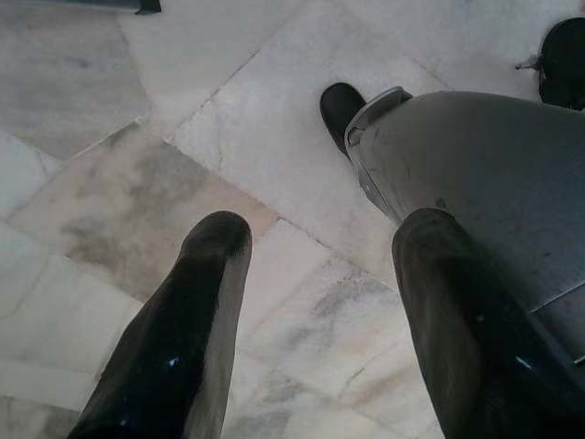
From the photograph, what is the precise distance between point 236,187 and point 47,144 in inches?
12.09

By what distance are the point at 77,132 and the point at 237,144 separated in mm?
252

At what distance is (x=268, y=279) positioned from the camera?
0.65 metres

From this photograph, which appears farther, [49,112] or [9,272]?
[9,272]

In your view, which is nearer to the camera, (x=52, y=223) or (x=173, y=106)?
(x=173, y=106)

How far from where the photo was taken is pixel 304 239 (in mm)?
624

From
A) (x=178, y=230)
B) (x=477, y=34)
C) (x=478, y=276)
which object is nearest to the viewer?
(x=478, y=276)

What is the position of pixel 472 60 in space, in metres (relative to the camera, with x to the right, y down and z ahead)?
(0.262, -0.231, 0.533)

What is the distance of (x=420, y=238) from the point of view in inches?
3.37

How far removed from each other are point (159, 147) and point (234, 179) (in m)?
0.13

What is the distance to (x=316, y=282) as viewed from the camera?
25.55 inches

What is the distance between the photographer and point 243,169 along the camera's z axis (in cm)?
58.9

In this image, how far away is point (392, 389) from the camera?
28.47 inches

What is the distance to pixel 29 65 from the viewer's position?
1.796ft

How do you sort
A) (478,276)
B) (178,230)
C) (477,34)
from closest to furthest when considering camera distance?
(478,276) < (477,34) < (178,230)

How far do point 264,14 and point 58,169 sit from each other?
404 mm

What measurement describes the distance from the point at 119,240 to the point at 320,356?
418 millimetres

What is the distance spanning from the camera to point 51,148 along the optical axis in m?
0.59

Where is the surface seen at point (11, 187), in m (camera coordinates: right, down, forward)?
(-0.468, -0.053, 0.614)

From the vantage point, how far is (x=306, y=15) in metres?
0.52

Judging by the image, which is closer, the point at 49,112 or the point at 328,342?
the point at 49,112

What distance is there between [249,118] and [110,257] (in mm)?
344

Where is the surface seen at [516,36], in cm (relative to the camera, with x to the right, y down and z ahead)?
(31.8, -25.9, 51.9)
